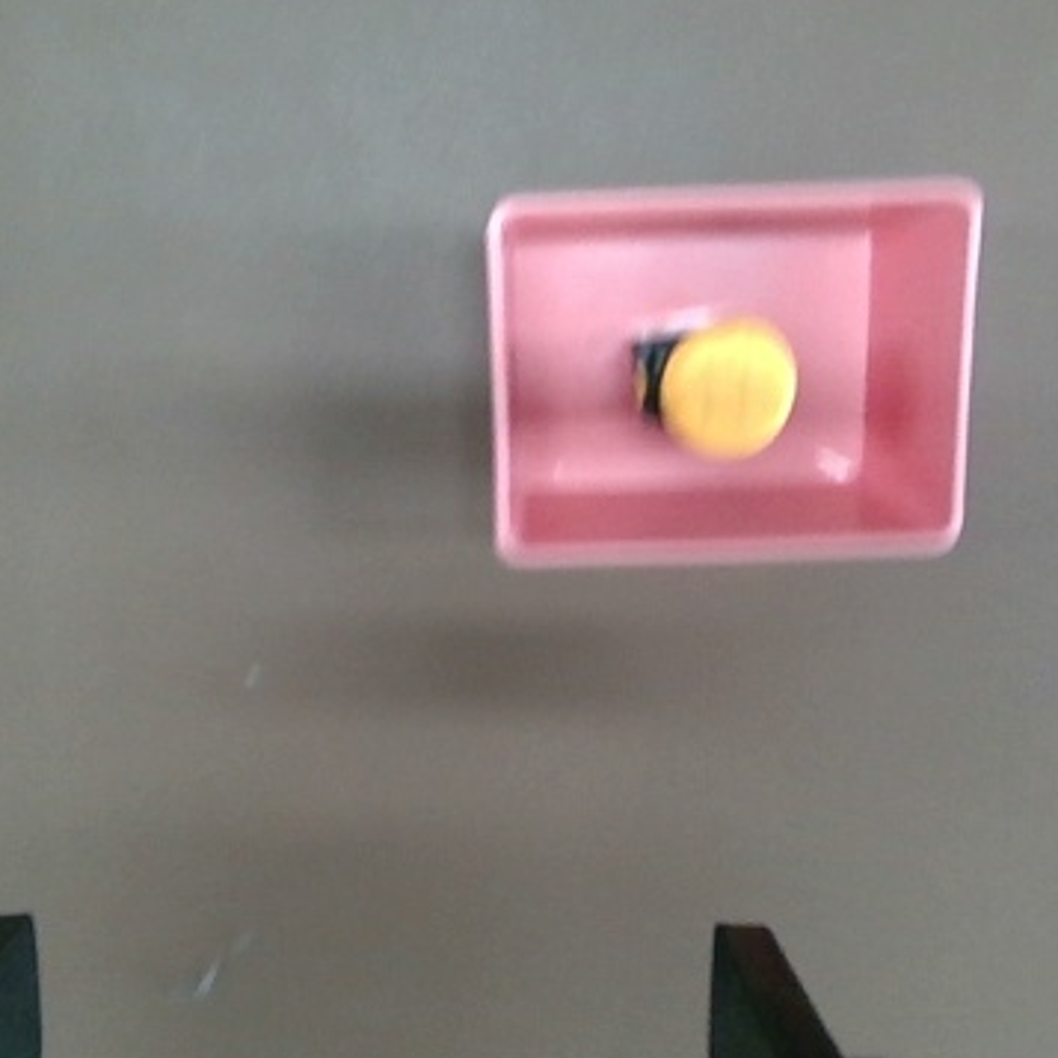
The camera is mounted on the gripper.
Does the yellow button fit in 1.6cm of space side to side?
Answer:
nope
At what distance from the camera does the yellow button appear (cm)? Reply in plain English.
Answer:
The depth is 33.1cm.
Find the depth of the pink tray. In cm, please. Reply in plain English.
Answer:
I'd say 40.5cm.
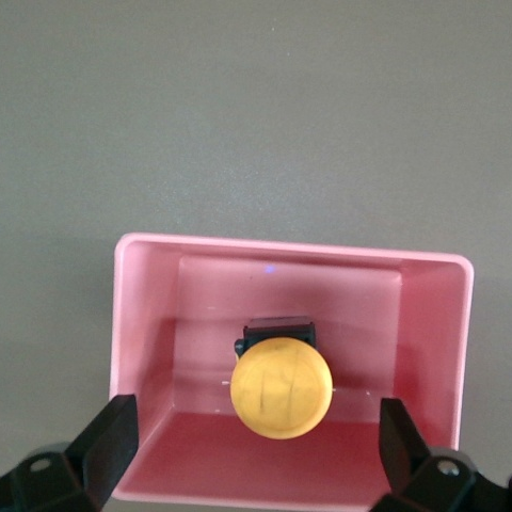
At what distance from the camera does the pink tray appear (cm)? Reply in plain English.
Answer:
The depth is 23.7cm.
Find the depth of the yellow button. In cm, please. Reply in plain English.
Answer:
I'd say 15.2cm.
